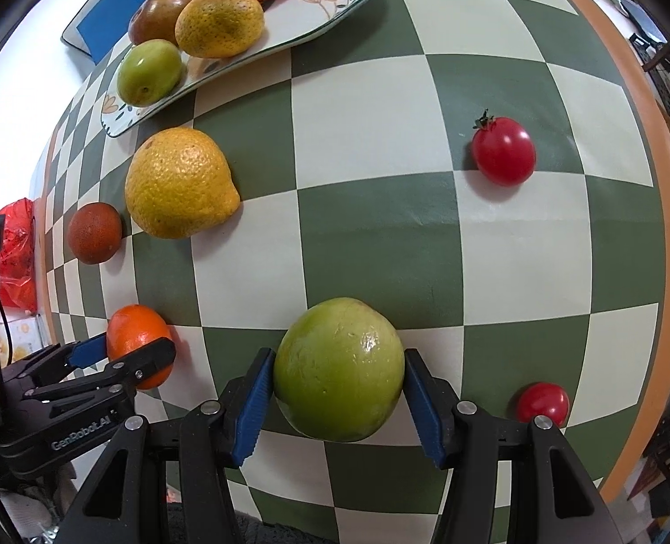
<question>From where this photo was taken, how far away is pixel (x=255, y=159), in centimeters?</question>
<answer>14.4 cm</answer>
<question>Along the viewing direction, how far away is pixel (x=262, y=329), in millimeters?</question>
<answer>152 mm</answer>
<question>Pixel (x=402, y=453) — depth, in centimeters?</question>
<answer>13.4 cm</answer>
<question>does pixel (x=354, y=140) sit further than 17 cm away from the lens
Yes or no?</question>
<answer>No</answer>
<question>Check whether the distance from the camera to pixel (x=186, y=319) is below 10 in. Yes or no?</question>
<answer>Yes</answer>
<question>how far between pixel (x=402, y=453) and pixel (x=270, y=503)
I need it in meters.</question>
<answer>0.142 m</answer>
